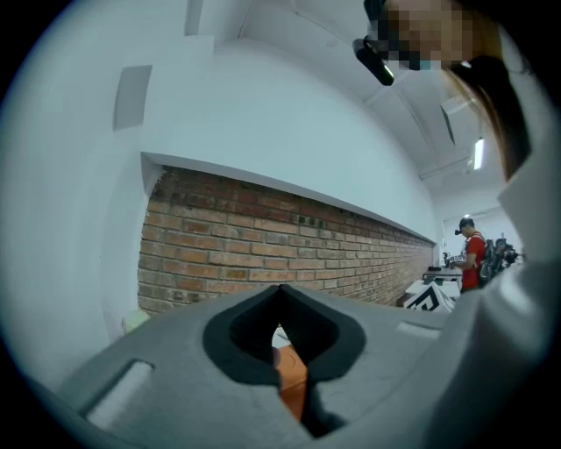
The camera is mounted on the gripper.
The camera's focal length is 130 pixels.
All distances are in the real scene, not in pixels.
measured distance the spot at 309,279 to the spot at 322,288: 11.0 cm
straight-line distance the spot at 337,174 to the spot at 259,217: 47.9 cm
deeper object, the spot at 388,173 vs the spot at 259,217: The spot at 388,173
